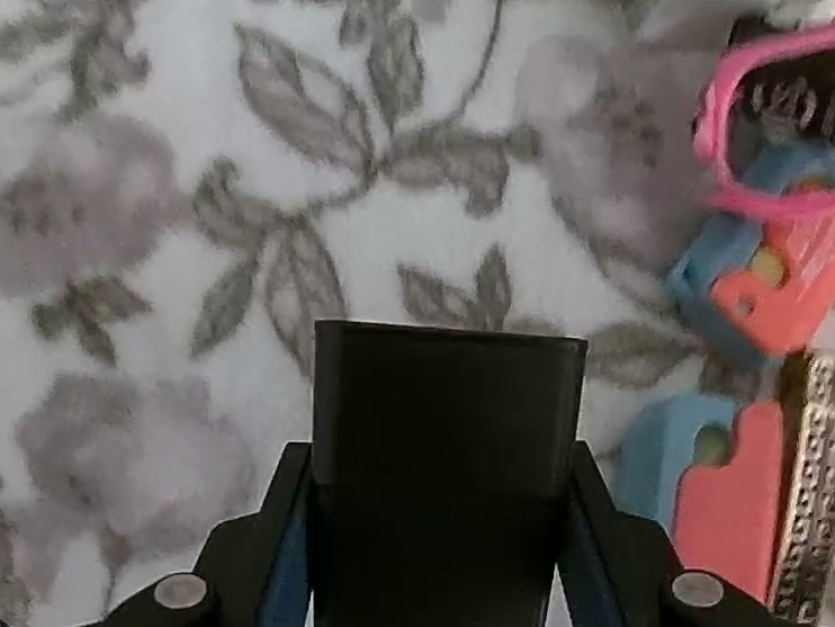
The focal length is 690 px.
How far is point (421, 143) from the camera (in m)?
0.189
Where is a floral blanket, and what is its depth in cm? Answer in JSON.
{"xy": [109, 21], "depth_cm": 19.1}
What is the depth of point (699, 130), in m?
0.167
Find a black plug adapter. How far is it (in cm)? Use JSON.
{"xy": [441, 433], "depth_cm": 9.9}
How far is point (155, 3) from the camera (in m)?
0.194
